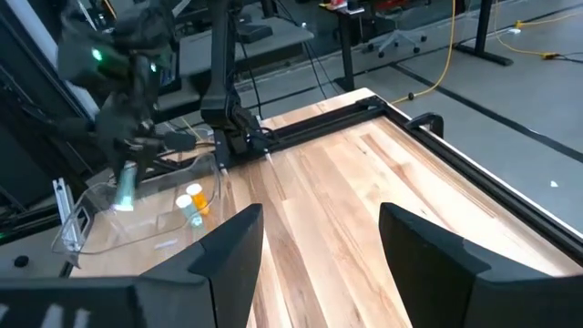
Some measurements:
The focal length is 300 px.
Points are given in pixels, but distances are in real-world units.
line length the spot at (391, 255) to the spot at (271, 140): 646 millimeters
measured depth of the spot at (468, 181): 516 millimeters
d(the spot at (468, 181), the spot at (230, 296)): 548 millimeters
depth separation the spot at (391, 255) to the spot at (271, 140): 634 millimeters
the spot at (230, 296) camera range: 69 millimeters
farthest of the spot at (123, 225) and the spot at (424, 51): the spot at (424, 51)
